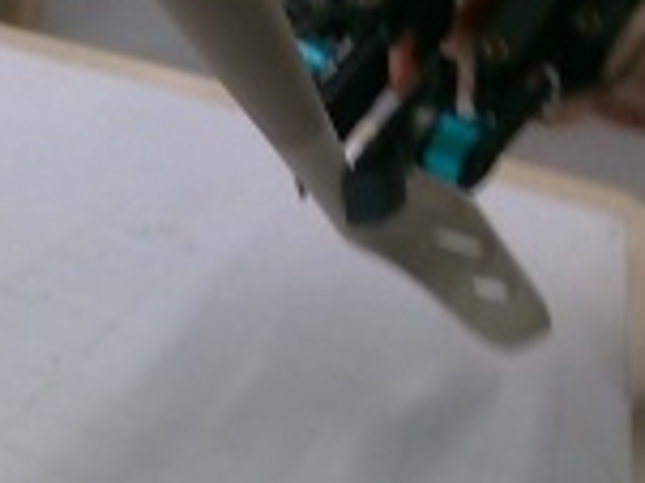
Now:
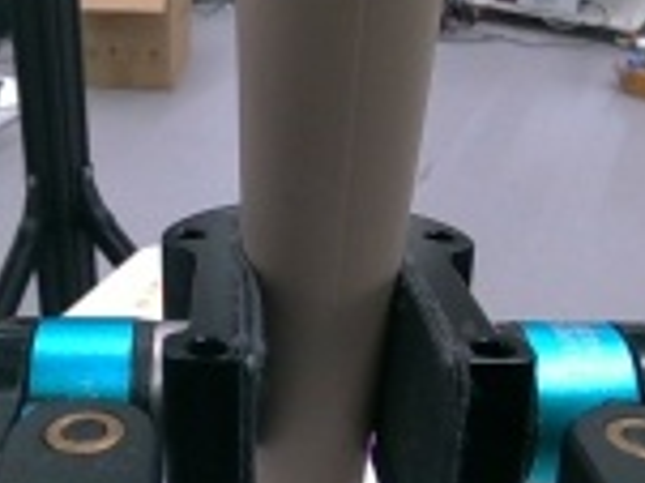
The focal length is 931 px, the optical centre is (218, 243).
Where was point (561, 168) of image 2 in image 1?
hidden
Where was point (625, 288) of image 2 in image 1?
hidden
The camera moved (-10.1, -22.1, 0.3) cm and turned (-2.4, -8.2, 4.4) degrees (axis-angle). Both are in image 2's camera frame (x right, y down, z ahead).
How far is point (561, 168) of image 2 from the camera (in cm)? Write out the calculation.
Same point in image 1: hidden, so can't triangulate
Depth ~ 245.3 cm
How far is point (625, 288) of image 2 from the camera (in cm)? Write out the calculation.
Same point in image 1: hidden, so can't triangulate
Depth ~ 194.6 cm
